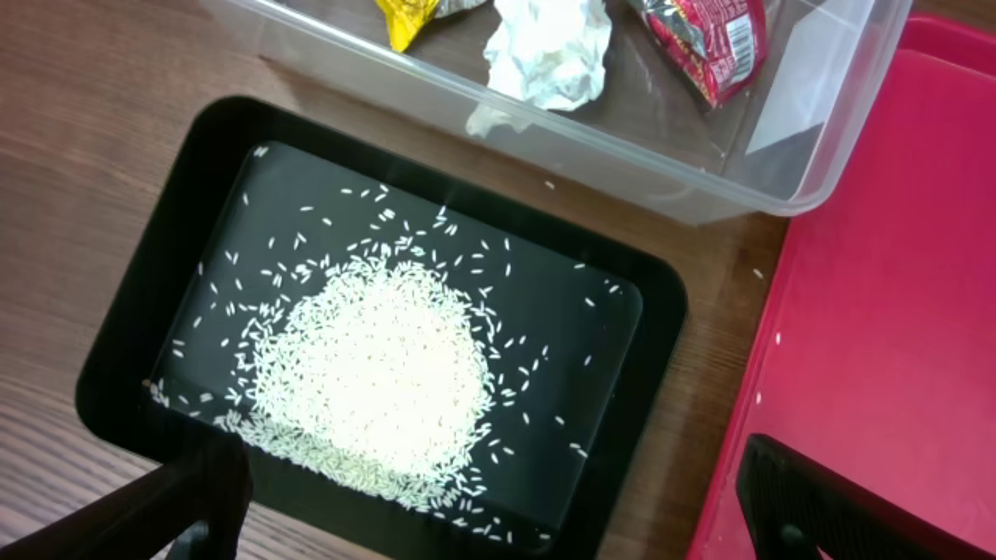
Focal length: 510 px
how much to move the arm left or right and up or down so it lines up with the black tray at x=240, y=125
A. 14 cm right and 3 cm down B. 14 cm left and 3 cm down C. 14 cm left and 3 cm up D. 14 cm right and 3 cm up
C
Lateral offset, tool tip to the red wrapper at x=710, y=31?
A. 11 cm right B. 11 cm left
A
Distance from the end of the fingers to the yellow wrapper at x=402, y=24, please.
A. 43 cm B. 17 cm C. 27 cm
C
